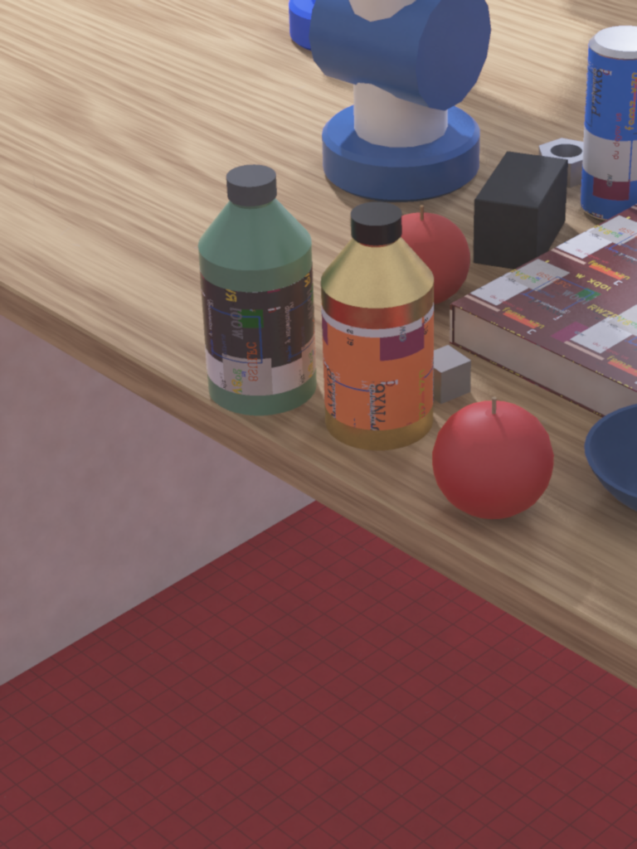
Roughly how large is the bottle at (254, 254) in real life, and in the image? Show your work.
Actual size ≈ 15.7 cm
Edge pixels: (251, 164), (262, 414)
Size in the image = sqrt((262 - 251)^2 + (414 - 164)^2) = 250 px
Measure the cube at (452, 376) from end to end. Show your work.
Actual size ≈ 3.2 cm
Edge pixels: (452, 348), (452, 399)
Size in the image = 399 - 348 = 51 px
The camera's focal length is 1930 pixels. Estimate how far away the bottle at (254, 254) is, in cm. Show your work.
Depth = focal length * actual size / size in the image = 1930 * 15.7 / 250 = 121.2 cm
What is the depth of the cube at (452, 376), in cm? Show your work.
Depth = focal length * actual size / size in the image = 1930 * 3.2 / 51 = 121.1 cm
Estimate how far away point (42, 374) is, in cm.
213.1
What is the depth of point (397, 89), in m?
1.40
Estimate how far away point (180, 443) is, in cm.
233.6
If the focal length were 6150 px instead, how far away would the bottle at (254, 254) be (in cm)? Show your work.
Depth = focal length * actual size / size in the image = 6150 * 15.7 / 250 = 386.2 cm
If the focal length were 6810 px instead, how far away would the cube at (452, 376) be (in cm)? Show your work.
Depth = focal length * actual size / size in the image = 6810 * 3.2 / 51 = 427.3 cm
